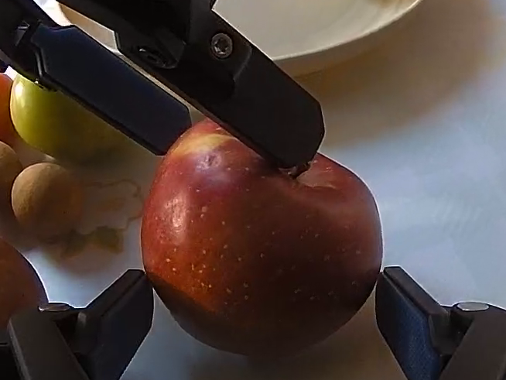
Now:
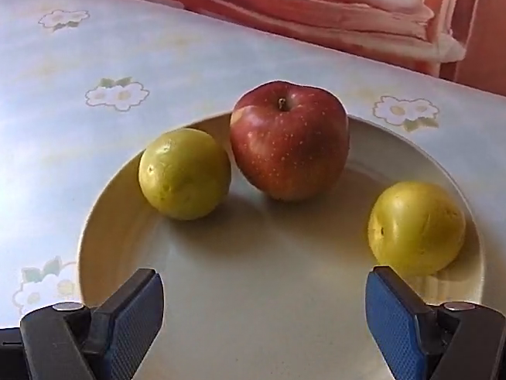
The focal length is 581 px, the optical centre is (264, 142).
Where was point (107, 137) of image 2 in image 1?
out of view
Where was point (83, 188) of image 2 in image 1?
out of view
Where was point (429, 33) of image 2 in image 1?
out of view
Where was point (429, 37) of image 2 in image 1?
out of view
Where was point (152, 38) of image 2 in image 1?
out of view
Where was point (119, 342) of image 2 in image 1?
on the gripper
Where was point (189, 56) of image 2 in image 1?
out of view
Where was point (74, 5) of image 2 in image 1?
out of view
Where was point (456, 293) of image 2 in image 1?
out of view
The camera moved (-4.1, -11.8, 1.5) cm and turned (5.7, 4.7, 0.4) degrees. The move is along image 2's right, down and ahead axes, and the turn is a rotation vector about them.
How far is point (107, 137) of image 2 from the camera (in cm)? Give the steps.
In image 1: out of view, so can't triangulate
Depth ≈ 37.2 cm
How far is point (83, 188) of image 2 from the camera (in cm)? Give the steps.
In image 1: out of view, so can't triangulate
Depth ≈ 33.7 cm
